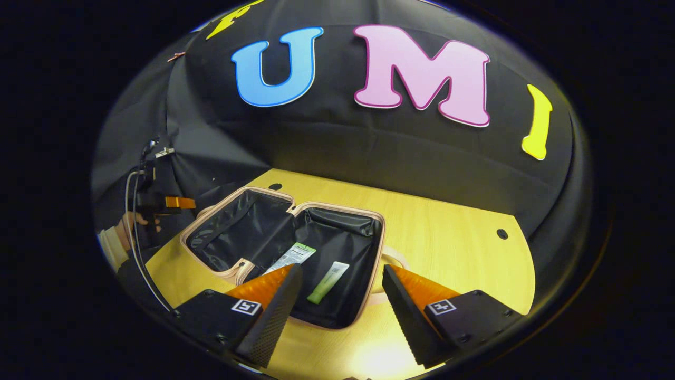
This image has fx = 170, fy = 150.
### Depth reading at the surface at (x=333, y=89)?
around 37.8 cm

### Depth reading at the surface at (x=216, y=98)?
around 44.7 cm

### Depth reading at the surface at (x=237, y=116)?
around 50.6 cm

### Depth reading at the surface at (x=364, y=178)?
around 58.4 cm

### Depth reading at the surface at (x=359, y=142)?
around 48.1 cm

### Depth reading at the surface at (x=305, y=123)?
around 48.2 cm

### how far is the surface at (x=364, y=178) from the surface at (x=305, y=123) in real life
around 28.9 cm

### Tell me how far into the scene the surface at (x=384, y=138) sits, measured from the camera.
around 44.4 cm

